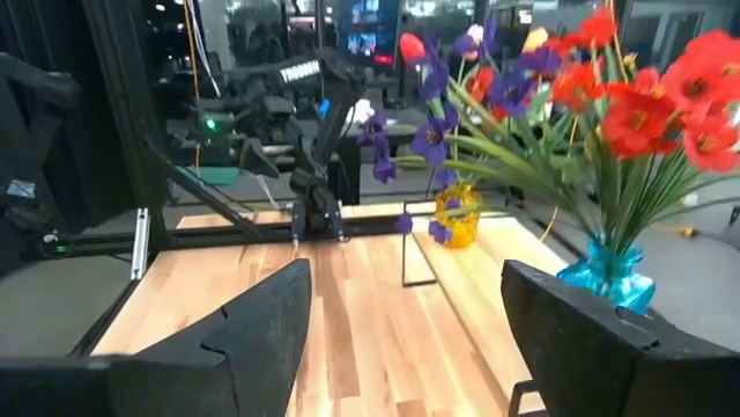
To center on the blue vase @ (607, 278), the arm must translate right.
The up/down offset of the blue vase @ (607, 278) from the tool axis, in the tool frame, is 12.4 cm down.
